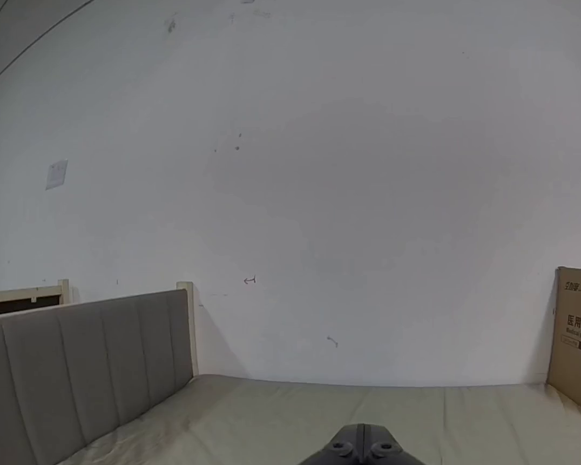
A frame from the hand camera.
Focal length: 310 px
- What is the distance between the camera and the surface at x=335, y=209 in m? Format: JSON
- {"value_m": 1.140}
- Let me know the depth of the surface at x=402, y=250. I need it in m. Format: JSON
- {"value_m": 1.063}
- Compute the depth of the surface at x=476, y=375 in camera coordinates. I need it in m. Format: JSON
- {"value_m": 0.930}
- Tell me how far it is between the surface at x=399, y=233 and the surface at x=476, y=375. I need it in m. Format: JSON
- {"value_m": 0.646}
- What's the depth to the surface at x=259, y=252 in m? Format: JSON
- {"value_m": 1.192}
